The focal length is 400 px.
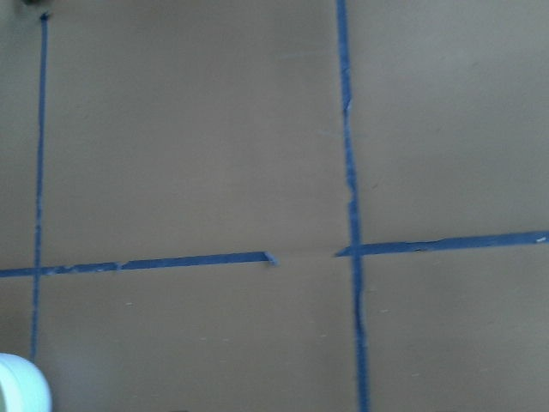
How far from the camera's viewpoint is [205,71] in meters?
0.45

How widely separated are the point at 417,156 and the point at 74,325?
1.385ft

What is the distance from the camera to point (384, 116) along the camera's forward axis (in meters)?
0.38

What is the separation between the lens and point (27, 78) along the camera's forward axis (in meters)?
0.54

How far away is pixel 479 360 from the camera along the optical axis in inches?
12.83

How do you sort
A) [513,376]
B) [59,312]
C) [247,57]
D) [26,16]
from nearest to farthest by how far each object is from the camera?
[513,376]
[247,57]
[59,312]
[26,16]

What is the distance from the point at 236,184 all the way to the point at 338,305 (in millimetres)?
160

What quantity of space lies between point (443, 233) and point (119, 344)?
35.8 centimetres

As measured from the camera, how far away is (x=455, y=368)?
0.33 metres

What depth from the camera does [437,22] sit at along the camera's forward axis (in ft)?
1.21

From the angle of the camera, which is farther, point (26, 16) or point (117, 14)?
point (26, 16)

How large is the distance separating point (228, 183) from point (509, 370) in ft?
0.99

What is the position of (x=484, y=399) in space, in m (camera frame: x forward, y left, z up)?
(0.321, -0.170, -0.159)

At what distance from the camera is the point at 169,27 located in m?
0.47

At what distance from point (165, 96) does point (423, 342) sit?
0.37 m

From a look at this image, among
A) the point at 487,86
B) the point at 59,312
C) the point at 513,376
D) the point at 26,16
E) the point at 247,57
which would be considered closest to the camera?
the point at 513,376

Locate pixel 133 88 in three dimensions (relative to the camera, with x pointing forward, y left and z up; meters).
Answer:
(0.477, 0.171, 0.139)

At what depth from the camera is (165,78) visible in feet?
1.52

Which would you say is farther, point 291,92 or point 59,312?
point 59,312

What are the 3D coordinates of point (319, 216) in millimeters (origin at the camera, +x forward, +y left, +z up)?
(384, -43, -12)

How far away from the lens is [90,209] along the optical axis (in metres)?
0.48

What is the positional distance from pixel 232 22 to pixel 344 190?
0.753 ft

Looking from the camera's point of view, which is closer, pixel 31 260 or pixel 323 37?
pixel 323 37
